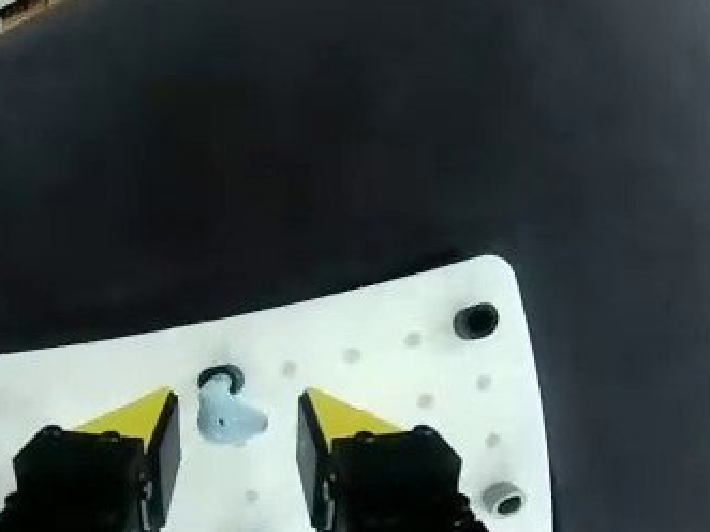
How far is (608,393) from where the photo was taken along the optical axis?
148 millimetres

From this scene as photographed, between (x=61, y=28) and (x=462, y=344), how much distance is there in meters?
0.230

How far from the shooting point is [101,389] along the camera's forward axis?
0.442 feet

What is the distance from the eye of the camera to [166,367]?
13.8 centimetres

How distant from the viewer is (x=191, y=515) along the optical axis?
129 millimetres

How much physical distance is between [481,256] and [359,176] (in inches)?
2.02

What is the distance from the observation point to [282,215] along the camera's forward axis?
15.5 centimetres

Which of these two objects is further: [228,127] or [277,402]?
[228,127]

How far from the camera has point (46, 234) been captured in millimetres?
149

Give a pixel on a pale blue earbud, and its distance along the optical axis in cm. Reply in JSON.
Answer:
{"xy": [226, 419], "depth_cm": 10.3}

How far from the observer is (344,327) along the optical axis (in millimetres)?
143

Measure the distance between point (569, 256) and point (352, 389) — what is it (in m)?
0.092

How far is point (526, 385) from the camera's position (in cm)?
14.3

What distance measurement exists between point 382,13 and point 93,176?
139mm

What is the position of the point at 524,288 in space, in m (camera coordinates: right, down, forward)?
(0.061, 0.009, 0.154)

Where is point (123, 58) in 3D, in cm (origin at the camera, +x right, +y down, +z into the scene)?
(-9.8, -9.2, 16.5)

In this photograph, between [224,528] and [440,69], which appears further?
[440,69]
